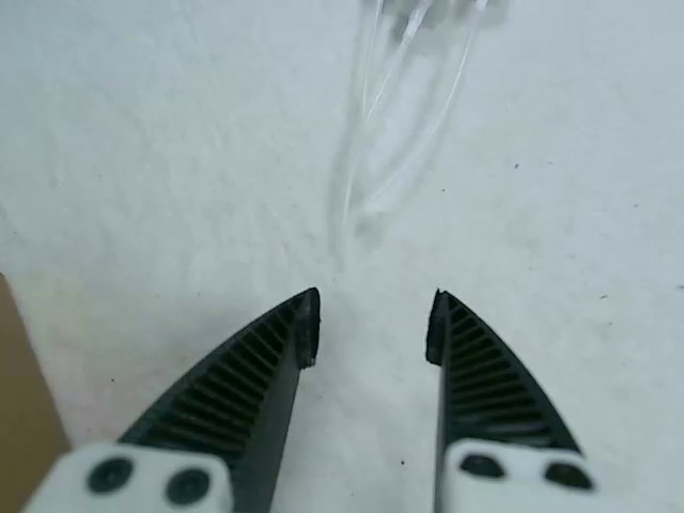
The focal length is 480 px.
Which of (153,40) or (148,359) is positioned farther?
(153,40)

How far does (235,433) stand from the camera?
88 millimetres

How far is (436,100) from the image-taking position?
0.20m

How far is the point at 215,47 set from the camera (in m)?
0.22

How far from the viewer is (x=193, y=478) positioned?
74mm

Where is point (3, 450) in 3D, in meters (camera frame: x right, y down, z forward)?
(-0.106, 0.059, 0.145)

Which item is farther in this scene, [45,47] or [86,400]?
[45,47]

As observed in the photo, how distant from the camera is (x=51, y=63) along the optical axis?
0.23 meters

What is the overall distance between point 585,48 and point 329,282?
5.80 inches

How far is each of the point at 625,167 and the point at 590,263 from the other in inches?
1.69

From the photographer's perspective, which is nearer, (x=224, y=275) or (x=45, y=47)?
(x=224, y=275)

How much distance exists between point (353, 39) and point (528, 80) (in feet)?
0.26

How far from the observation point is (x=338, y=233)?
0.19m

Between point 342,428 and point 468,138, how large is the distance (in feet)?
0.41

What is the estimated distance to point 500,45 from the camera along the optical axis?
0.21m

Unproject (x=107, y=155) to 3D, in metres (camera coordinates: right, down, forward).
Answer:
(-0.107, -0.044, 0.211)

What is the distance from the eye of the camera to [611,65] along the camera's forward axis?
203 mm

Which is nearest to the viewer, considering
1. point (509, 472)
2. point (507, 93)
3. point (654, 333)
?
point (509, 472)

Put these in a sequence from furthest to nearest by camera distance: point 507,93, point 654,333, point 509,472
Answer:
1. point 507,93
2. point 654,333
3. point 509,472

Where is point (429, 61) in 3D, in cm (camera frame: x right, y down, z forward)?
(3.3, -8.5, 21.0)

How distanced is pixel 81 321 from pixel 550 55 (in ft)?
0.73

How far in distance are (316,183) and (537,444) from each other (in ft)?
0.46

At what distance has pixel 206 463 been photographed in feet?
0.24
